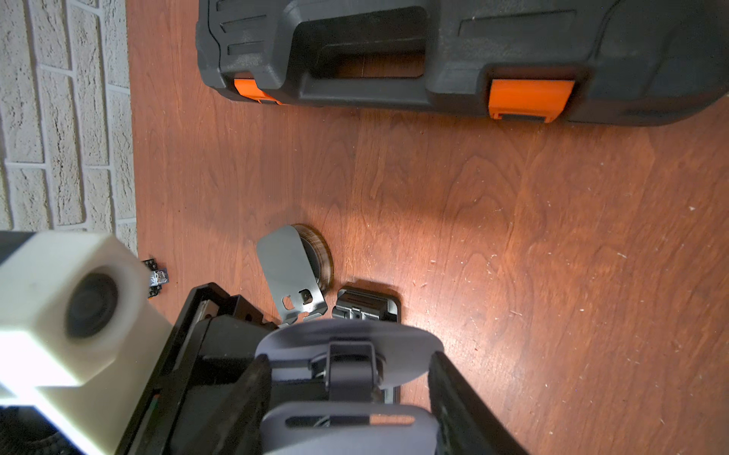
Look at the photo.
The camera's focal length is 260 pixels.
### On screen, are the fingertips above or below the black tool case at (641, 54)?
Below

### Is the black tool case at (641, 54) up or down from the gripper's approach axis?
up

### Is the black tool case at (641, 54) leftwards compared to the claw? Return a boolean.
False

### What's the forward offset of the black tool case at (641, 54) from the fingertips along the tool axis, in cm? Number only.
5.8

